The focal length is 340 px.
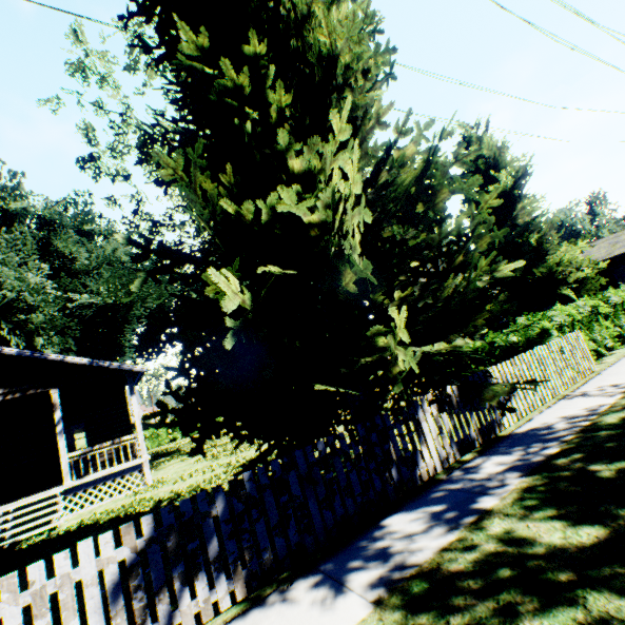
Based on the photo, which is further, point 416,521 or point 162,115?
point 162,115

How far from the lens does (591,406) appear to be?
683 cm

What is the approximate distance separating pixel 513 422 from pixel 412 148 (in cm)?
599

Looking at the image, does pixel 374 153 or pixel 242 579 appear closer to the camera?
pixel 242 579

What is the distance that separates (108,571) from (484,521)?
4024 mm

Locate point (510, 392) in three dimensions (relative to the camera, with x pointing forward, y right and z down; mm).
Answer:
(4637, 2677, 1085)

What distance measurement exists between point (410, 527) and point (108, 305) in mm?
35086

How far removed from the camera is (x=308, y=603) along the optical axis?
132 inches

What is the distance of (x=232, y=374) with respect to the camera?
5355 millimetres

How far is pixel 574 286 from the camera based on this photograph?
26327 mm

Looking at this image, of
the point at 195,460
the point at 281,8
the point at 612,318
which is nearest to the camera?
the point at 281,8

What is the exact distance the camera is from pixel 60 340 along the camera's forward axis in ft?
87.2

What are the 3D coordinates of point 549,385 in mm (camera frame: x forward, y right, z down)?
(8530, 5878, 1807)

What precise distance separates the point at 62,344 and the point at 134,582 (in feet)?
97.6

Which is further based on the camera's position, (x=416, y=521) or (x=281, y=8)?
(x=281, y=8)

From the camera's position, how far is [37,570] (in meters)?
3.03

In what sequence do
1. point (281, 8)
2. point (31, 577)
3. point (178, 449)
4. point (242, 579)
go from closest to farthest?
point (31, 577) → point (242, 579) → point (281, 8) → point (178, 449)

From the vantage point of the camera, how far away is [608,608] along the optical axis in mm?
2395

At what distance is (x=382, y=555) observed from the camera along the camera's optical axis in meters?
3.79

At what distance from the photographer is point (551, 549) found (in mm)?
3129

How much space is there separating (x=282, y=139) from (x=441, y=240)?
3034mm

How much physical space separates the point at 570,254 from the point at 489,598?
3123cm

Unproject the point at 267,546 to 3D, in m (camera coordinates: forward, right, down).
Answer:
(4.08, -0.56, 2.85)
